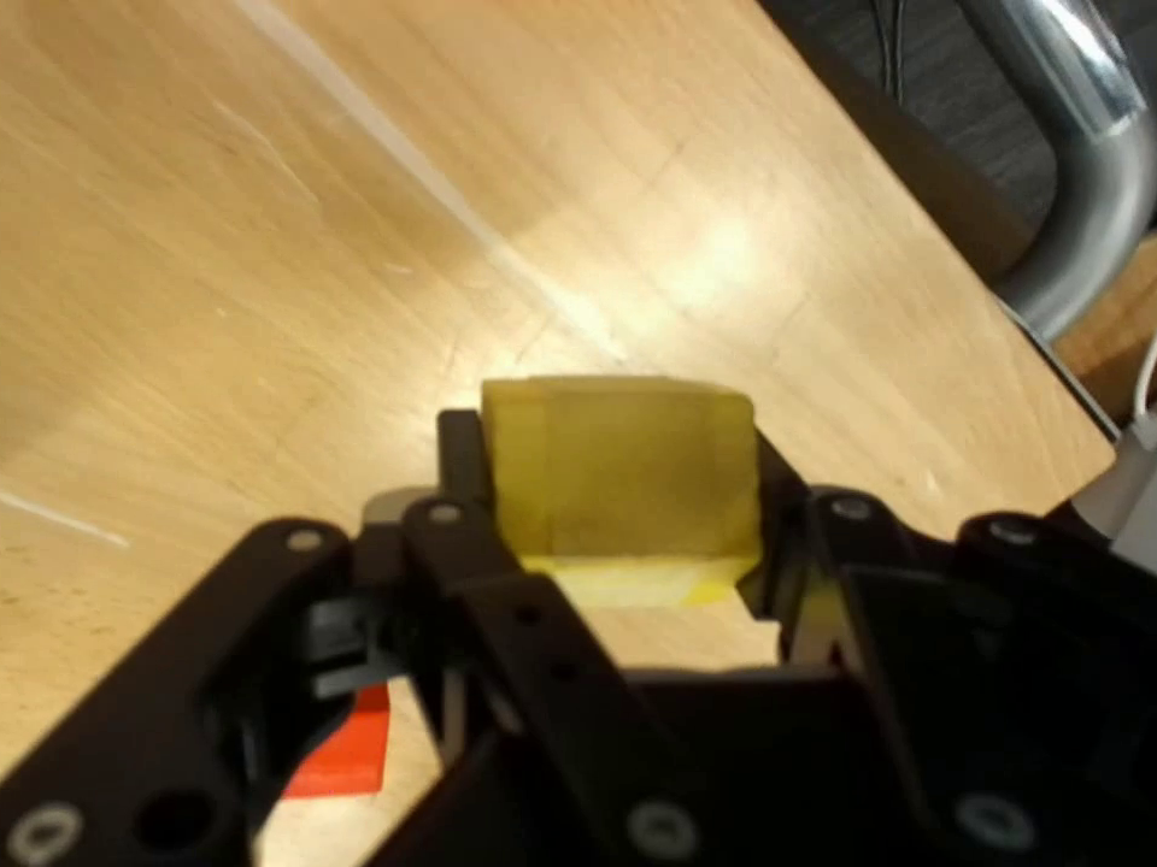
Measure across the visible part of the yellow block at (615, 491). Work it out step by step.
Real size ≈ 4.2 cm
Edges: (494, 496), (759, 487)
Apparent size = √((759 − 494)² + (496 − 487)²) = 265 px
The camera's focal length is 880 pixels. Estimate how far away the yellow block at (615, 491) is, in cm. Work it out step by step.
Depth = focal length × real size / apparent size = 880 × 4.2 / 265 = 13.9 cm
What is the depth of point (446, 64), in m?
0.172
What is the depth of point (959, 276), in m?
0.218
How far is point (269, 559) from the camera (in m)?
0.113
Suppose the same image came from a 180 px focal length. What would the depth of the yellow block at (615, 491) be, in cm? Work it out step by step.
Depth = focal length × real size / apparent size = 180 × 4.2 / 265 = 2.9 cm
